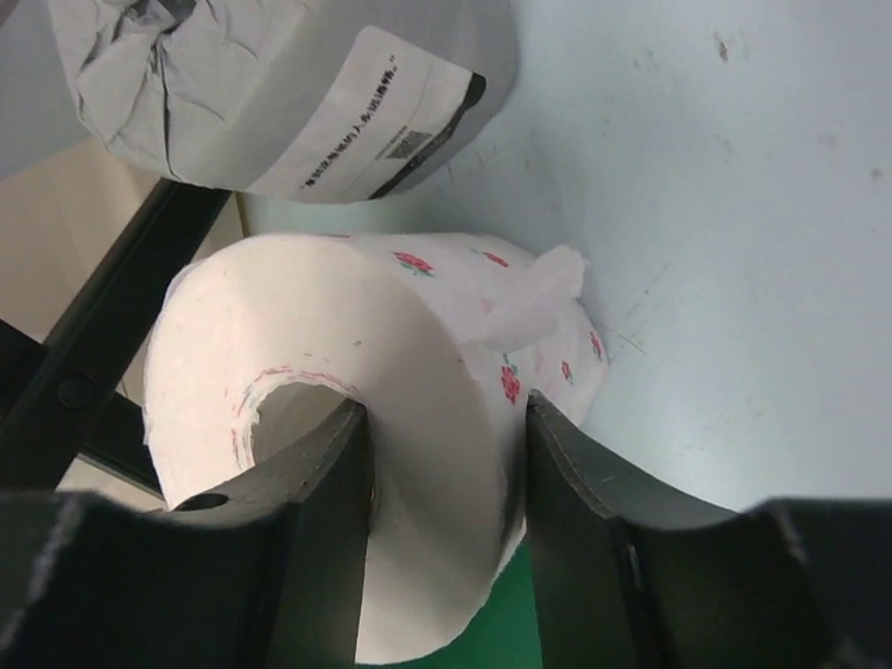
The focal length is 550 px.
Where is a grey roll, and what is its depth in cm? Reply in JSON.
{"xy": [279, 82], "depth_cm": 13.3}
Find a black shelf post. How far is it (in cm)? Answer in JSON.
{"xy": [112, 321], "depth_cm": 19.7}
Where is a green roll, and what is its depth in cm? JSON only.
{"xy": [509, 641], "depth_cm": 17.2}
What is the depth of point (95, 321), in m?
0.193
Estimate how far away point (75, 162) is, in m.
0.308
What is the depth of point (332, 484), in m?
0.087
